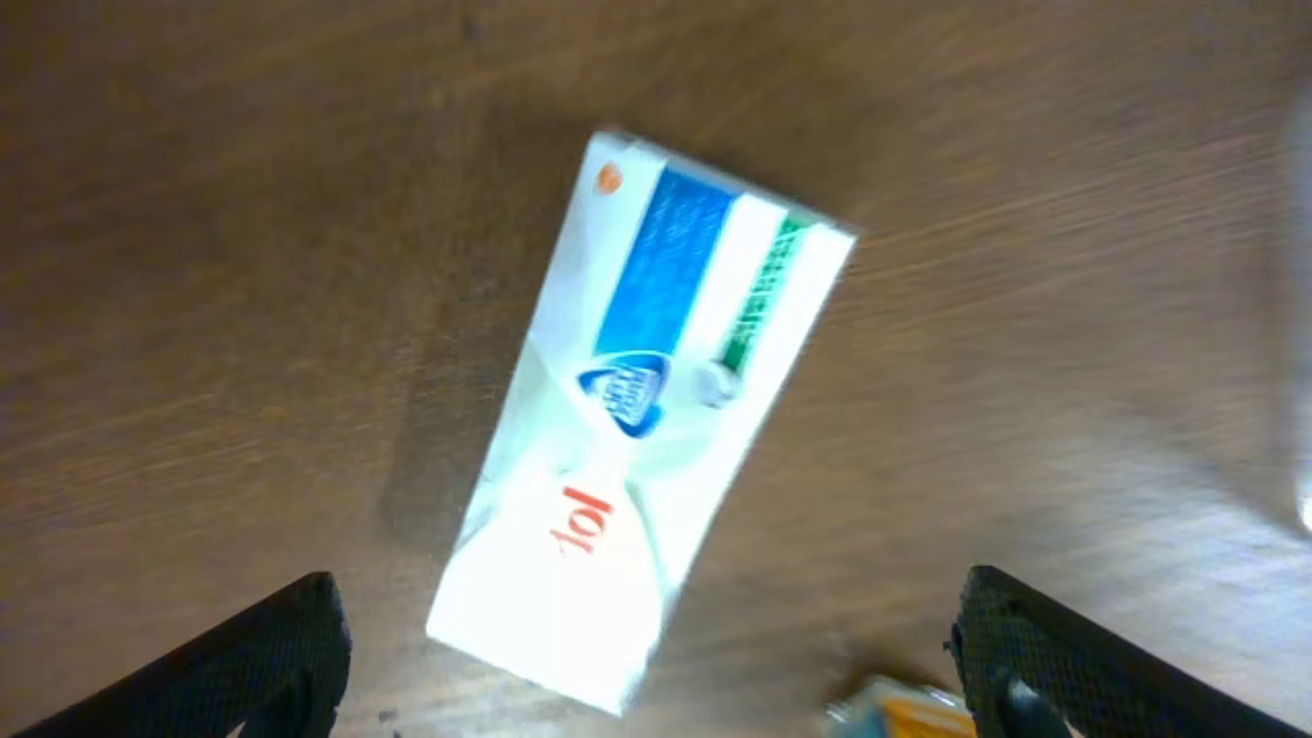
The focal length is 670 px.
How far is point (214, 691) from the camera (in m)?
0.07
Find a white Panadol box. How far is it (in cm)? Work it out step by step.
Location: (693, 263)
Endpoints: (513, 378), (734, 472)
Size in pixels = √((734 − 513)² + (472 − 378)²) = 240 px
Physical size ≈ 4.8 cm
Distance = focal length × physical size ÷ size in pixels = 670 × 4.8 ÷ 240 = 13.4 cm
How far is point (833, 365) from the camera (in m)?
0.16
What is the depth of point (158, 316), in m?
0.17
